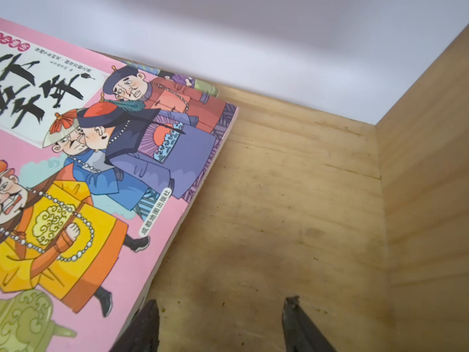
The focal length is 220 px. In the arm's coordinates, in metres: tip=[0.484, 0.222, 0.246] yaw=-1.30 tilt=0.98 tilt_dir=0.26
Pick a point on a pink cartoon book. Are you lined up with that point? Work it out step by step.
Pink cartoon book: pixel (28, 185)
Going straight down, the gripper lands at: (218, 313)
Error right in the image ≈ -0.117 m
Error up in the image ≈ 0.062 m
Image right, in the arm's axes = (cos(yaw), sin(yaw)) = (cos(-1.30), sin(-1.30)) = (0.267, -0.964)
Image up, in the arm's axes = (-sin(yaw), cos(yaw)) = (0.964, 0.267)
Move = error right × image right + error up × image up = -0.117 × (0.267, -0.964) + 0.062 × (0.964, 0.267) = (0.029, 0.129) m
Target = tip + move = (0.484, 0.222) + (0.029, 0.129) = (0.513, 0.351) m
Length of the move = √(0.029² + 0.129²) = 0.132 m
Lined up (within 0.02 m)? 0.132 ≥ 0.02, so no
